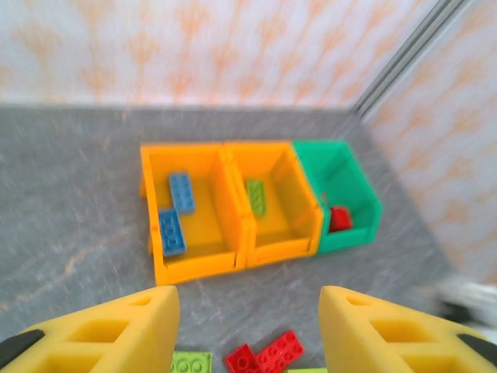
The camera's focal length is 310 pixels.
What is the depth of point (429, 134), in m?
0.68
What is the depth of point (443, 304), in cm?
19.0
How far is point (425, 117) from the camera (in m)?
0.68
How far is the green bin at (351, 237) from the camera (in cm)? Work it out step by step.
Physical span ≈ 18.9 cm
Opposite edges: (328, 140), (354, 246)
Apparent span = √((354 - 328)² + (246 - 140)²) = 109 px
Depth = focal length × physical span / apparent span = 310 × 18.9 / 109 = 53.8 cm
